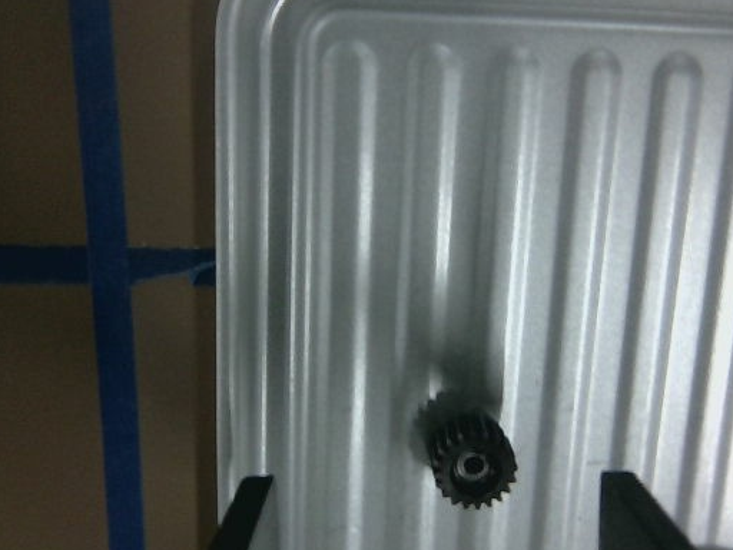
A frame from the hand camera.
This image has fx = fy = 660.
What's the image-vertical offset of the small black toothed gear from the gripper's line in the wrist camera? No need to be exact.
up: 9 mm
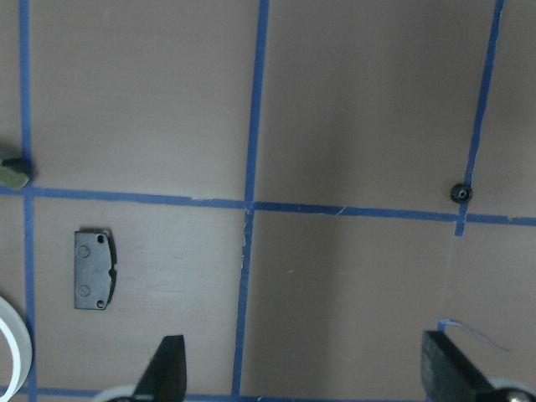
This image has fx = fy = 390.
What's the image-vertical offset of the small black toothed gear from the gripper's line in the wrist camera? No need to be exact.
up: 42 mm
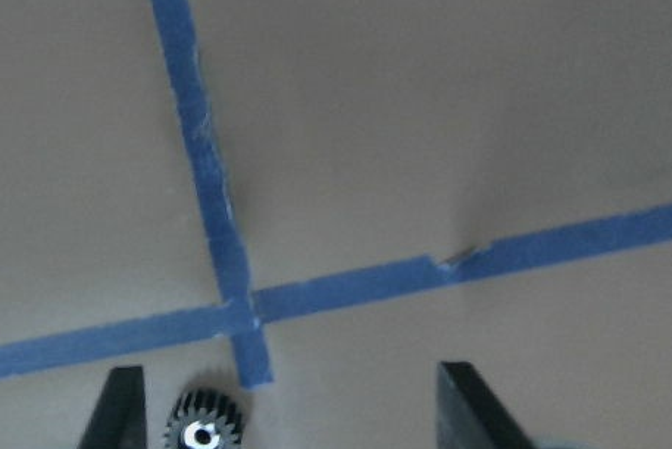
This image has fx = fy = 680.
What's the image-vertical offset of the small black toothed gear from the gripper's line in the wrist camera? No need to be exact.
down: 28 mm
